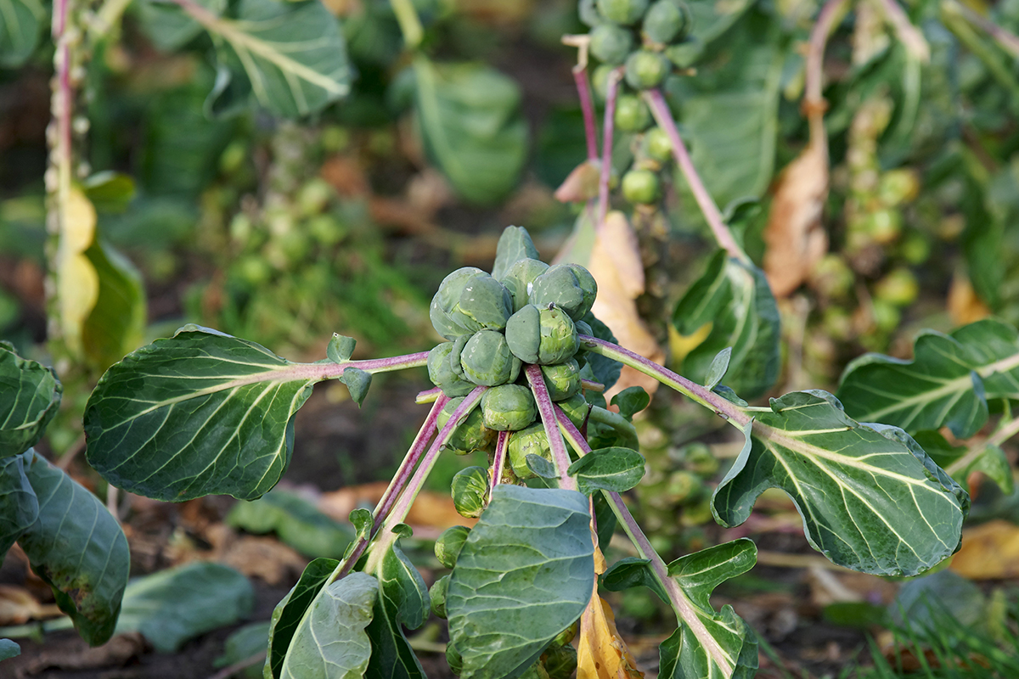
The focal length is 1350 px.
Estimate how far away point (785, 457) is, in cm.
70.8
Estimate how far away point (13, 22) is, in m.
1.099
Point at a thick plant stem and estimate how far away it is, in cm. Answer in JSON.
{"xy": [693, 175], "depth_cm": 90.6}
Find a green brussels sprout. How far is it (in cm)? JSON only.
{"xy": [541, 335], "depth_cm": 67.2}
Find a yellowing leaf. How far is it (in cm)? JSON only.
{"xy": [622, 295], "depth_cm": 89.6}
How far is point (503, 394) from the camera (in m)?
0.685
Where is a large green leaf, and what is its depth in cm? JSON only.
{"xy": [847, 485], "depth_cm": 69.5}
